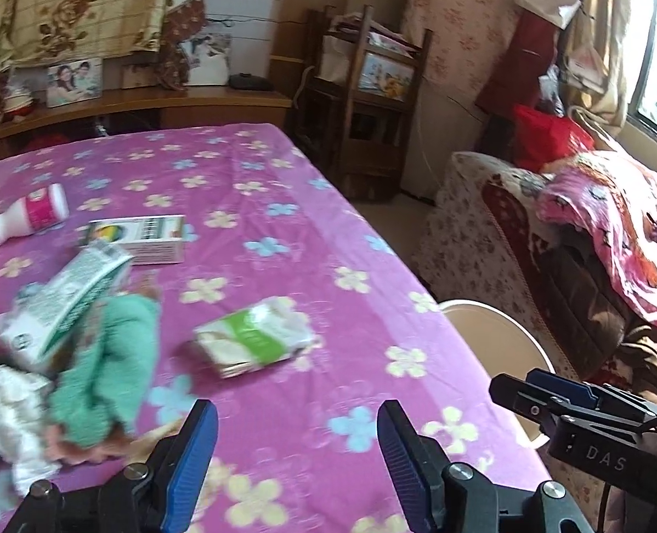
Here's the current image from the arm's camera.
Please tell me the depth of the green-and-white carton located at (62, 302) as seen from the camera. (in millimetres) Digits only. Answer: 173
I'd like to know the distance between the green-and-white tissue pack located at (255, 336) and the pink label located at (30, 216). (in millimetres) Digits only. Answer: 305
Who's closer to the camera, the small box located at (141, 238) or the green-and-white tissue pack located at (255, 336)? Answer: green-and-white tissue pack
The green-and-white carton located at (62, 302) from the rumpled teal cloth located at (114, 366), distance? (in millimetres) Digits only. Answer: 63
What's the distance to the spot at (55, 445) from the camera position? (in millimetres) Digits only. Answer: 123
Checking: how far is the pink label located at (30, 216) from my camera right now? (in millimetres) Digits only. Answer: 266
